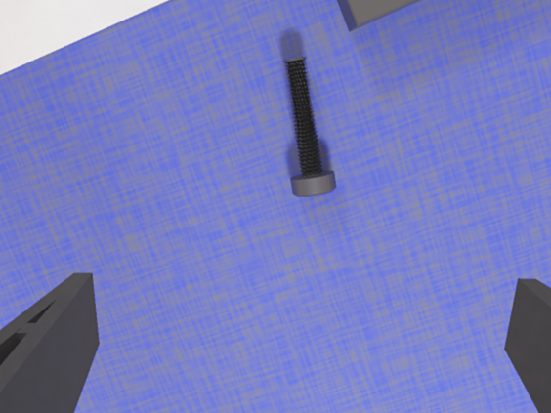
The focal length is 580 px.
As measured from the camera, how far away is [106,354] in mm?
327

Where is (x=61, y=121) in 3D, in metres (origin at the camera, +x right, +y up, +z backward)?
(-0.113, 0.045, -0.301)

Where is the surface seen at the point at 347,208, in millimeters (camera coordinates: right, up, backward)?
(38, -1, -311)

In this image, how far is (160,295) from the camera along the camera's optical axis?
0.32 meters

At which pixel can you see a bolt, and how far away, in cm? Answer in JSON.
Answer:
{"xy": [306, 138], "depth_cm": 28.8}

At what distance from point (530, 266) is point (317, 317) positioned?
118mm

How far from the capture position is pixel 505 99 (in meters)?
0.30

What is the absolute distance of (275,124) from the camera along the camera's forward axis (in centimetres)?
30.2

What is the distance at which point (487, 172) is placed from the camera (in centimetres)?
30.8

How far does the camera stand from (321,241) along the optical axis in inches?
12.38

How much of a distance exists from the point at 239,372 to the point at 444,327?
11.6 cm

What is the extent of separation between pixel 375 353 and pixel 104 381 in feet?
0.51

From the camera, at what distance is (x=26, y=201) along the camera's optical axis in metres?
0.31

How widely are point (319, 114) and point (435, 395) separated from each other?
17.1 cm

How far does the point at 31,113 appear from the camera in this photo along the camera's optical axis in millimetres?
301
